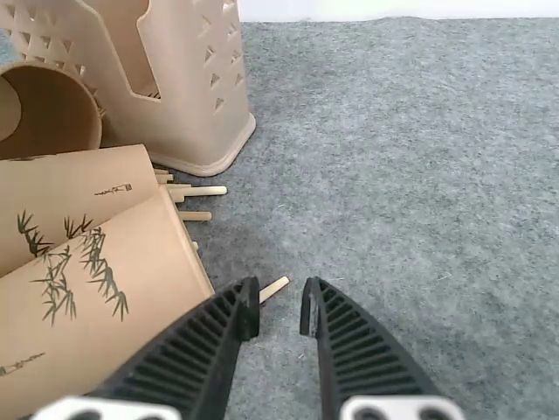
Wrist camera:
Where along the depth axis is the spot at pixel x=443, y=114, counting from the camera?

30.3 centimetres.

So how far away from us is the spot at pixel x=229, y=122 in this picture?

25.3 centimetres.

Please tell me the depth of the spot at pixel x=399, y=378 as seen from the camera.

8.6 centimetres.

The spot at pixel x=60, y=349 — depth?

13.5 centimetres.

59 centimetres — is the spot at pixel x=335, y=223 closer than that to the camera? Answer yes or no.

Yes.

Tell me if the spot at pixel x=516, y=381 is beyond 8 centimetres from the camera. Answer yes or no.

Yes.

